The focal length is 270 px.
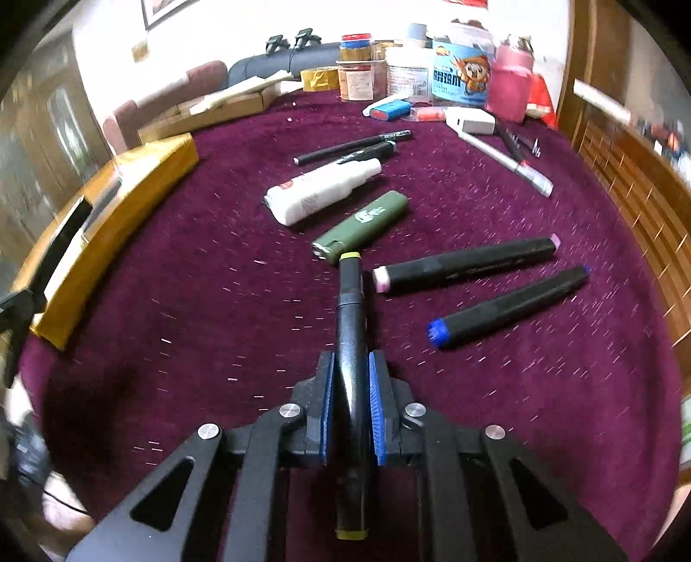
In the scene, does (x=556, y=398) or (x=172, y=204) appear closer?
(x=556, y=398)

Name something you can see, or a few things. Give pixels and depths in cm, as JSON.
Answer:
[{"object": "yellow-capped marker", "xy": [352, 311], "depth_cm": 13.2}, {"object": "white bottle", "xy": [320, 190], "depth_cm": 18.1}, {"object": "green lighter", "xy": [363, 225], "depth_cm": 17.0}]

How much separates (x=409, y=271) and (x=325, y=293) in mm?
50

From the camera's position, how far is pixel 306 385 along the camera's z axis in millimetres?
97

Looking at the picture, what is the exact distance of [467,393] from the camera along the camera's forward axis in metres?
0.115

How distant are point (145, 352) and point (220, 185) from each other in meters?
0.188

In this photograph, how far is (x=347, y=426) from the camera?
9.5 cm

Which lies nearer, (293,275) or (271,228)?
(293,275)

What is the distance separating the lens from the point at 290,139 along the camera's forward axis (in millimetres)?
295

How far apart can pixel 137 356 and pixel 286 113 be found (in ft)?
1.391

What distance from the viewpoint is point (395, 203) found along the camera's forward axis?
0.182 meters

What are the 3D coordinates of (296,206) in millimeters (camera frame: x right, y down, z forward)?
(-35, -60, 176)

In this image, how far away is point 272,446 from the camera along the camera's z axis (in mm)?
61

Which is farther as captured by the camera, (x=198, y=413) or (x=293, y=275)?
(x=293, y=275)

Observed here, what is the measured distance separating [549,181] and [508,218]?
11.8 centimetres

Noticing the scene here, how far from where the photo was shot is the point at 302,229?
0.190 m

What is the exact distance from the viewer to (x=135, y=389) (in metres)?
0.123

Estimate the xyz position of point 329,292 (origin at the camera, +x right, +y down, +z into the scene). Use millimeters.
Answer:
(-10, 0, 156)
